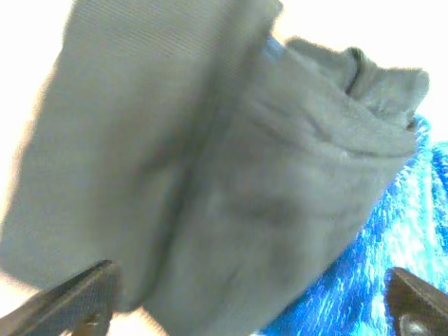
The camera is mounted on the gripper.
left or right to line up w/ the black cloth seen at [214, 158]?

left

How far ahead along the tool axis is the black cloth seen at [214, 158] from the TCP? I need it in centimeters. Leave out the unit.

9.6

